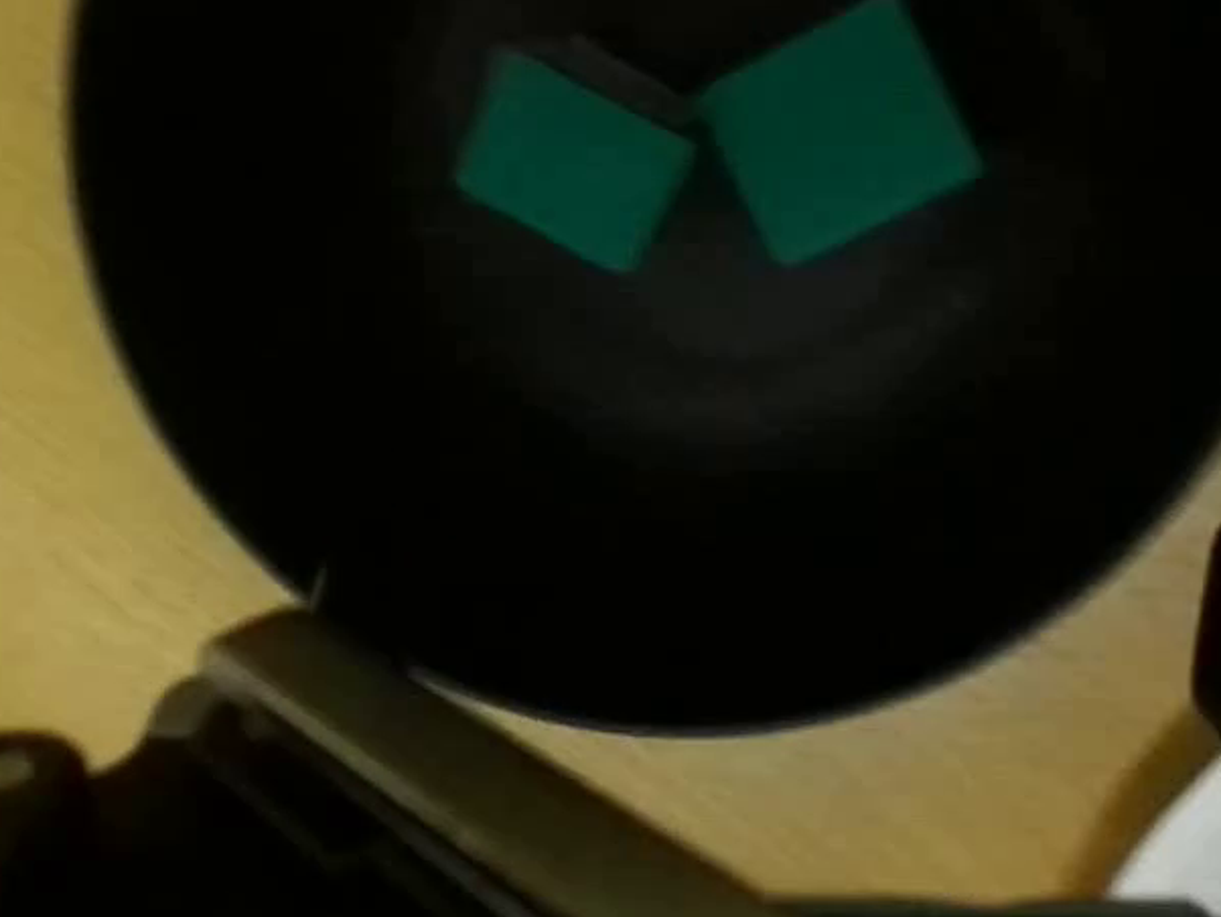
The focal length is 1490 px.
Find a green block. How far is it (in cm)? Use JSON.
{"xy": [572, 159], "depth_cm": 23.2}
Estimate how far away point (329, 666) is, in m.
0.118
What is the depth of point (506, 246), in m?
0.271
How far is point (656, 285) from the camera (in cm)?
26.6
